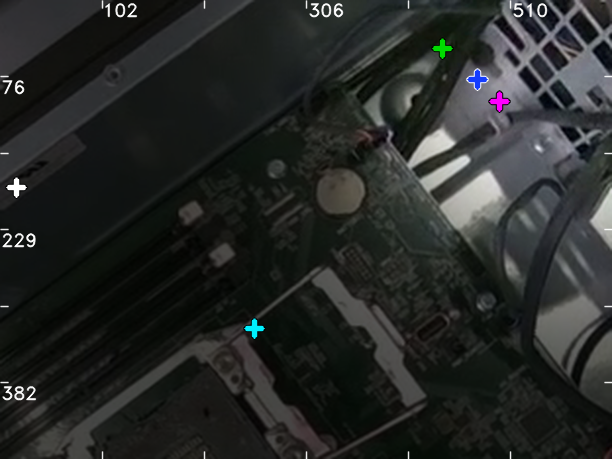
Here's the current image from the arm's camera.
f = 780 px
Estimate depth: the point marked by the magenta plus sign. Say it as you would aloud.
Thirty-five centimetres
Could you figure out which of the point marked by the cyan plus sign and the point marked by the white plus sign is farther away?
The point marked by the cyan plus sign
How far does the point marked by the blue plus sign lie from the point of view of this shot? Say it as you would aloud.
Thirty-six centimetres
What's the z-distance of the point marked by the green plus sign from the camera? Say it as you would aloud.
Thirty-five centimetres
